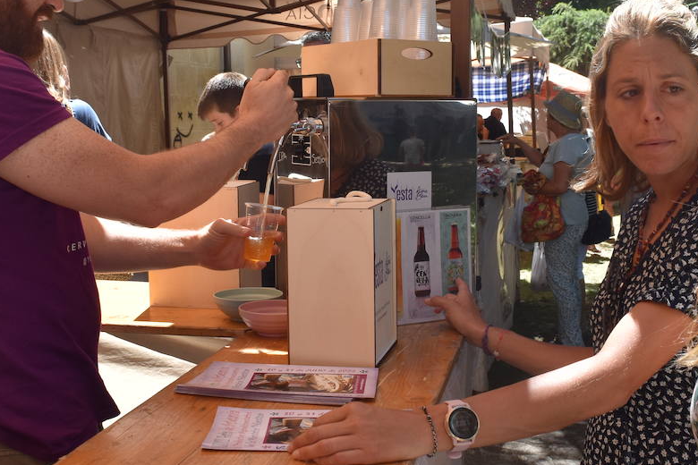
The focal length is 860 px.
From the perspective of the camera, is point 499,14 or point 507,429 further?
point 499,14

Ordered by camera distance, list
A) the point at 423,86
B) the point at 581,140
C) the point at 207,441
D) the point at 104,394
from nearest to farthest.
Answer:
the point at 207,441 → the point at 104,394 → the point at 423,86 → the point at 581,140

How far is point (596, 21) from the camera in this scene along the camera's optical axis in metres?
23.3

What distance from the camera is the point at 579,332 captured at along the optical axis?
6.06 m

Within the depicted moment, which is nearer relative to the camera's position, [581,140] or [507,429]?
[507,429]

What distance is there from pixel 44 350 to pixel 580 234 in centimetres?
515

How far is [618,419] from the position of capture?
1696mm

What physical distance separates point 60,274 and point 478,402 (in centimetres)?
82

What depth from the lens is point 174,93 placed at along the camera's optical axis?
34.8 ft

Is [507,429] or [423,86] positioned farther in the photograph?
[423,86]

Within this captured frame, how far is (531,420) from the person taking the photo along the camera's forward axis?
155cm

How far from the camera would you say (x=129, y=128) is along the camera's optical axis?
952 centimetres

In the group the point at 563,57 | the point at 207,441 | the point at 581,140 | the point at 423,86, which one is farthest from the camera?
the point at 563,57

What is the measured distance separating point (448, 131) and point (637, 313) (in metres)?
0.91

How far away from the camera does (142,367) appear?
2967mm

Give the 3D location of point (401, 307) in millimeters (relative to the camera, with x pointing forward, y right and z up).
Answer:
(2236, 136, -193)

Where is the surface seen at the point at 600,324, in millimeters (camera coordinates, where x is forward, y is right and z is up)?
(1848, 541, -196)

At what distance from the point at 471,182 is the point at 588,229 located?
4182mm

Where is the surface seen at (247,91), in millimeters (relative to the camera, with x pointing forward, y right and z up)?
(1843, -220, 306)

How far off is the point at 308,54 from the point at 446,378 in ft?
3.65

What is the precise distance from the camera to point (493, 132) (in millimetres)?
9520

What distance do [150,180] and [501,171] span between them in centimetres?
510

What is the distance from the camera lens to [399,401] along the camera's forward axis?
1690 millimetres
